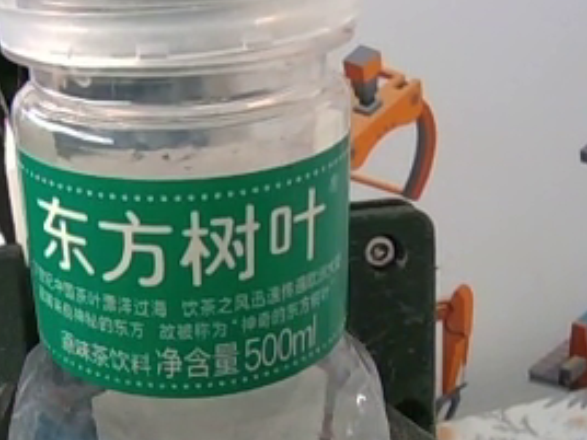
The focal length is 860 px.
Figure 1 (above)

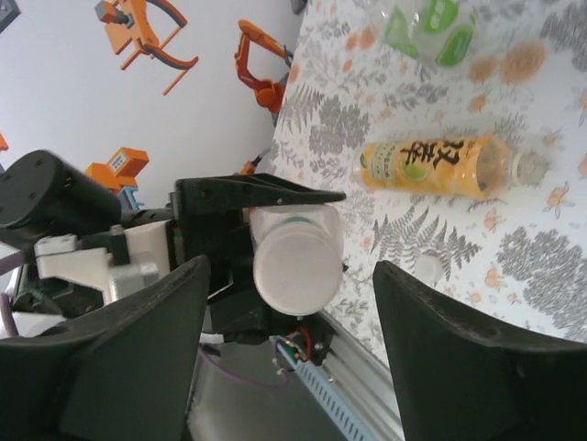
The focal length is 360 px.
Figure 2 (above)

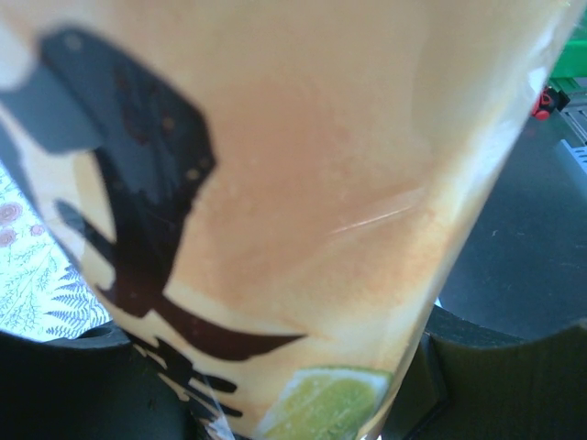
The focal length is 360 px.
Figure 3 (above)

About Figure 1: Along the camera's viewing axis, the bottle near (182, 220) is 9.4 cm out.
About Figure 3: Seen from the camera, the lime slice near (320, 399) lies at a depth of 7.2 cm.
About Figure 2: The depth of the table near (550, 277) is 32.2 cm.
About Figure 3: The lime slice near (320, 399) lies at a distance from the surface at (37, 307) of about 48.6 cm.
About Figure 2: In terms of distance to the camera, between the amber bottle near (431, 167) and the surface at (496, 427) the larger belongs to the amber bottle near (431, 167).
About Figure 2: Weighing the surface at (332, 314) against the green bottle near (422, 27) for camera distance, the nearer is the green bottle near (422, 27).
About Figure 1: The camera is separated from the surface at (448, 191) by 84.9 cm.
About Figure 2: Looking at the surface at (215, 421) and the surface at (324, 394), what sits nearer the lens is the surface at (324, 394).
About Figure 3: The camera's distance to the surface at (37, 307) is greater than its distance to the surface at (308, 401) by 36.3 cm.
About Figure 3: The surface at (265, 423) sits 7.6 cm from the camera.
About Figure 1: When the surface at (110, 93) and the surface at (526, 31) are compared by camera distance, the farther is the surface at (526, 31).
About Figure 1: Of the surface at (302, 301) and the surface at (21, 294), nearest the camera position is the surface at (302, 301).
